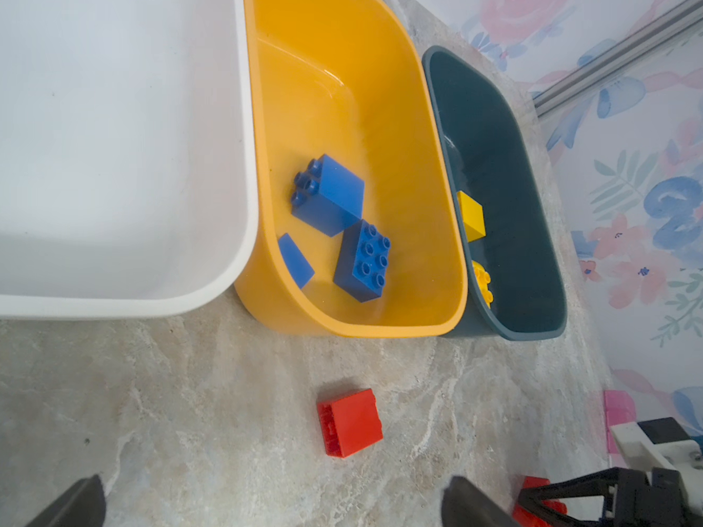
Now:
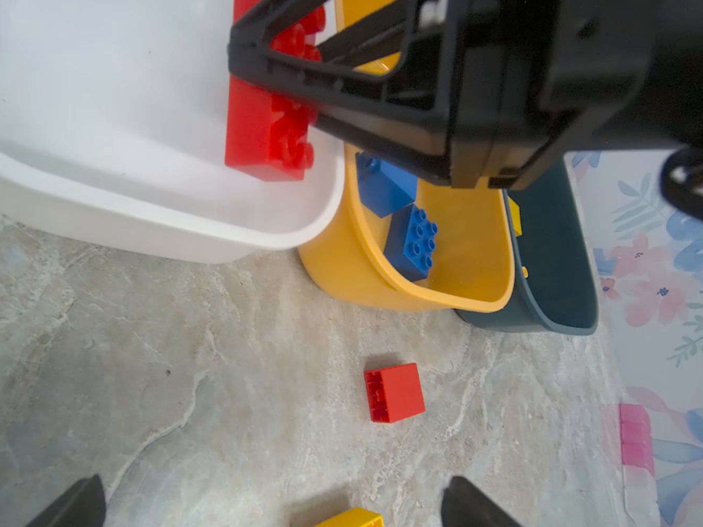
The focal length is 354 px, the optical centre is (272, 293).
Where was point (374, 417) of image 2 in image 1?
[328, 450]
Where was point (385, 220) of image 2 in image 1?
[335, 238]
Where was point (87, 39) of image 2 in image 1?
out of view
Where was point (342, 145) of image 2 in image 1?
[255, 188]
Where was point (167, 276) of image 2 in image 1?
[83, 336]
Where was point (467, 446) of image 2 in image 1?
[436, 463]
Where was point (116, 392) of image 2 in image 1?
[25, 472]
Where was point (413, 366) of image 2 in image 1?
[369, 392]
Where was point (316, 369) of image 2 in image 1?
[261, 409]
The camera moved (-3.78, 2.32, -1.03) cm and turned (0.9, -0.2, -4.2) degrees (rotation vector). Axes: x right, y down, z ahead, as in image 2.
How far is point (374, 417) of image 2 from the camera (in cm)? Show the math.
Match in image 1: (328, 450)
Lens distortion: small, but non-square pixels can throw off triangulation
Estimated depth ≈ 23.5 cm
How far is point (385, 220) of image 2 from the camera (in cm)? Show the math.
Match in image 1: (335, 238)
Lens distortion: small
Corrected for the turn = (335, 238) rotated by (-0.9, 0.2, 4.2) degrees = (340, 248)
Disparity in x = 340 − 385 = -45 px
Pixels from centre = 340 − 272 = 68 px
Depth = (focal length × move right − pixels from centre × move ahead) / disparity = (354 × (-3.78) − 68 × (-1.03)) / (-45) = (-1338.12 − (-70.04)) / (-45) = -1268.08 / (-45) = 28.2 cm
